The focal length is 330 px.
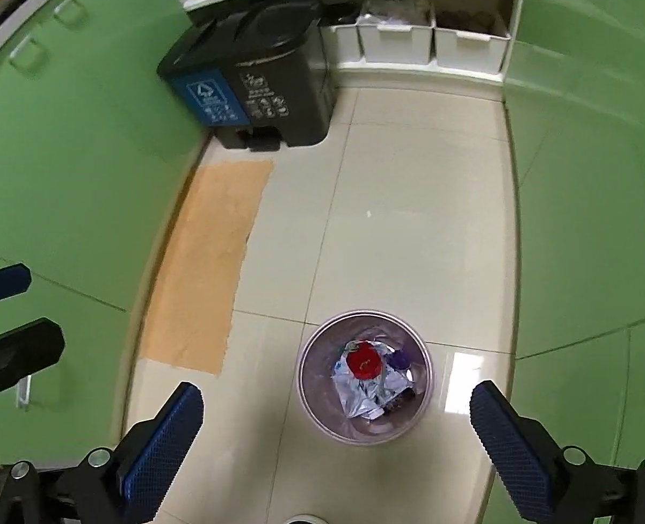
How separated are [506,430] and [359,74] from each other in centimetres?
107.0

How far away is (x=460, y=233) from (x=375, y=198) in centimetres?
22.6

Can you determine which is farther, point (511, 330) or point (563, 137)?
point (511, 330)

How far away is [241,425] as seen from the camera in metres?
0.67

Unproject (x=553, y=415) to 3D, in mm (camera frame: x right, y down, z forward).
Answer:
(311, 198, 327)

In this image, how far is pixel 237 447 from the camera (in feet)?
2.15

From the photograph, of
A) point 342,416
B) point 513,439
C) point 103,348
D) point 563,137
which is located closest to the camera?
point 513,439

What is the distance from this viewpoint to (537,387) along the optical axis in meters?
0.41

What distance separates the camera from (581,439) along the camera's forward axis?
24.1cm

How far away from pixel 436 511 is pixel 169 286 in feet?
2.86

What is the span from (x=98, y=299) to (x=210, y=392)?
14.12 inches

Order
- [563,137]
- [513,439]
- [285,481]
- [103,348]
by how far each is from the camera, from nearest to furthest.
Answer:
[513,439], [563,137], [285,481], [103,348]

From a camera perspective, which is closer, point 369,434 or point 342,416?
point 369,434

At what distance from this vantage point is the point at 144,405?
2.436ft

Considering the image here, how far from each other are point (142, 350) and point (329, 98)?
889 millimetres

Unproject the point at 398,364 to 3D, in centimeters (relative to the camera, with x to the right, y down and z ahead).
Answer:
(14.0, 18.7, 57.7)

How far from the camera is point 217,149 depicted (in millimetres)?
1006

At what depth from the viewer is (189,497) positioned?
62.6 cm

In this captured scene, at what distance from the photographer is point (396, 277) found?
2.368ft

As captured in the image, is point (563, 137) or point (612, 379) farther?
point (563, 137)

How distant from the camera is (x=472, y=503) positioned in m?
0.50

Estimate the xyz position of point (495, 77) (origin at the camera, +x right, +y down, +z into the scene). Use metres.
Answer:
(0.508, -0.578, 0.787)

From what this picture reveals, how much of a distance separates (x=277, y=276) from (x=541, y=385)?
1.987 ft
